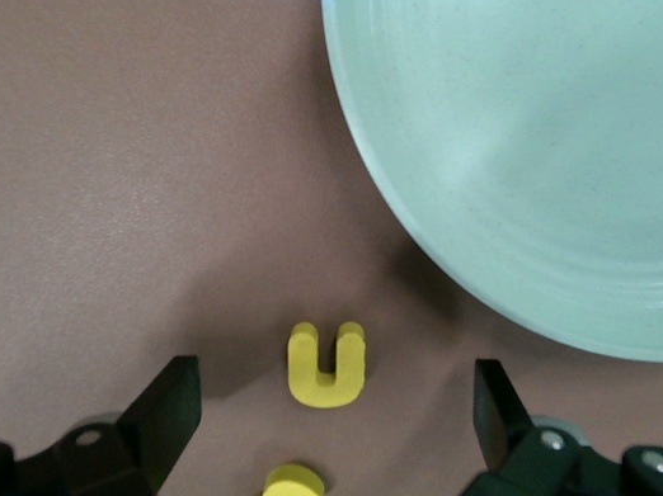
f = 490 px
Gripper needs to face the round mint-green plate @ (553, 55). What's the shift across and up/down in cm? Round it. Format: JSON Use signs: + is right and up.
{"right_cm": 6, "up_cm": 10}
